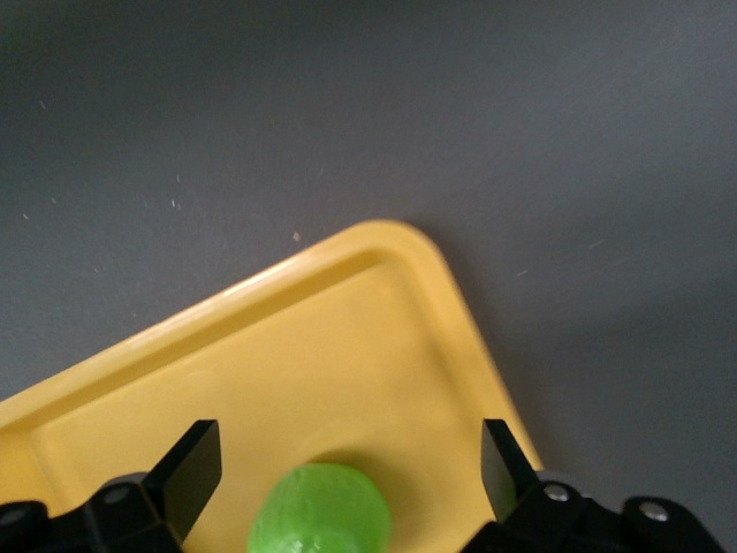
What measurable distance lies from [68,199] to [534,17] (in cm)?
30.4

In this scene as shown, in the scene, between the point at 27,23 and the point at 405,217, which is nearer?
the point at 405,217

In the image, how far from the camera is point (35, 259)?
0.293 meters

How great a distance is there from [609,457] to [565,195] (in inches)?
6.06

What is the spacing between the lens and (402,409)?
267mm

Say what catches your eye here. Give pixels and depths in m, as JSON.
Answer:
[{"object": "apple", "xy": [320, 522], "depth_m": 0.205}]

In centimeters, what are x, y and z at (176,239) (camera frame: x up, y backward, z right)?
(2.5, -27.9, -12.2)

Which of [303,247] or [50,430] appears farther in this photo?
[50,430]

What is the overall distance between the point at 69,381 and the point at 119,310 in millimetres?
51

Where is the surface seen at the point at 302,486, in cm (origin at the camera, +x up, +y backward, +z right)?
(-10.7, -22.8, -3.6)

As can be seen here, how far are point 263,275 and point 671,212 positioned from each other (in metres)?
0.226

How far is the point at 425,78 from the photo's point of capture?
0.831 ft

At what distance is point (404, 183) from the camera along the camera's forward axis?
25.9 centimetres

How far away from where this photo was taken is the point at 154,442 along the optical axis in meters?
0.290

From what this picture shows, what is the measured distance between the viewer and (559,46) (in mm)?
243

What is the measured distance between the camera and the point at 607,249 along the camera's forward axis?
248 mm

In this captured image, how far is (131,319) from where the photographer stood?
0.287 m

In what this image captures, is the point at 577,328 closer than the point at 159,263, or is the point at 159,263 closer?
the point at 577,328
